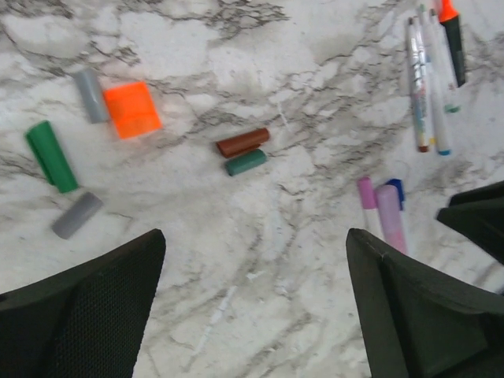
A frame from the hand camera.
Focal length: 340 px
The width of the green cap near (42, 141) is 14 millimeters.
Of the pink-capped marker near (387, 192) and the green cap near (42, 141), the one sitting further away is the pink-capped marker.
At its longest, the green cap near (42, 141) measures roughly 39 millimeters.
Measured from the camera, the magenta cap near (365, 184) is 327 millimeters away.
